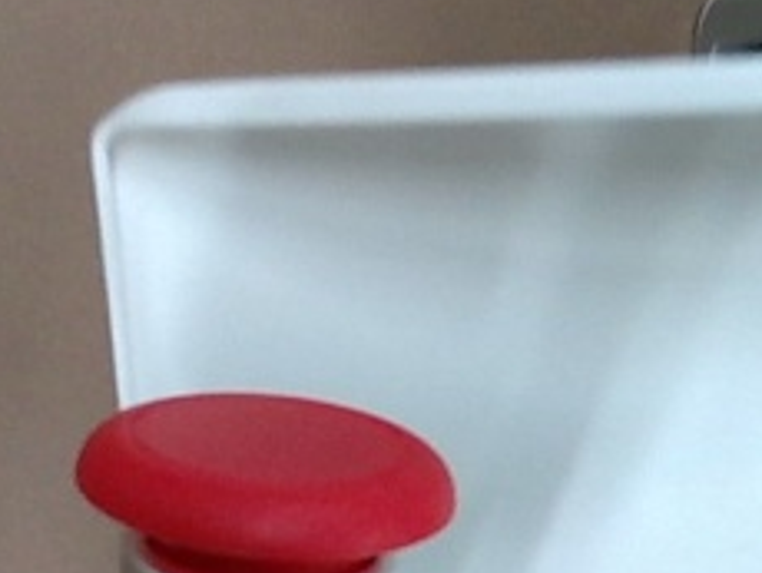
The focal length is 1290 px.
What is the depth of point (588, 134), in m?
0.184
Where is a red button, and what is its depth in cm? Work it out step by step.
Position in the image: (256, 495)
Opposite edges: (87, 496), (452, 496)
Apparent size = 452 - 87 = 365 px
Real size ≈ 3.7 cm
Distance = focal length · real size / apparent size = 1290 · 3.7 / 365 = 13.1 cm
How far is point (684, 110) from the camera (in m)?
0.180
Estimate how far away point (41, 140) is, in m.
0.316
